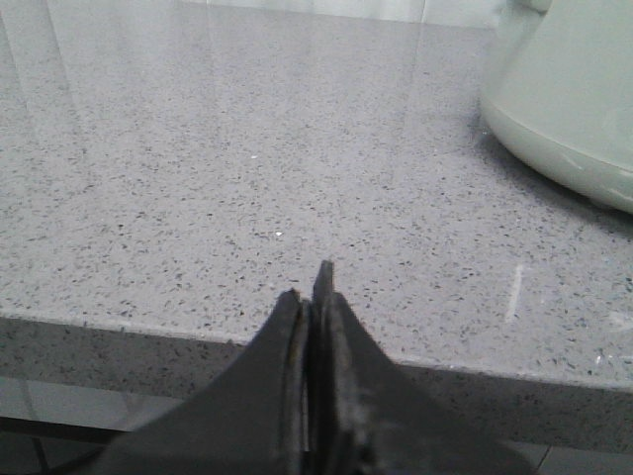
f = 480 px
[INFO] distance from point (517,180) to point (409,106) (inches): 5
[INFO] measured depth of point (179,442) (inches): 2
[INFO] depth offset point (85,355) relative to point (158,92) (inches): -8
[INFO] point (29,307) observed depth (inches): 7
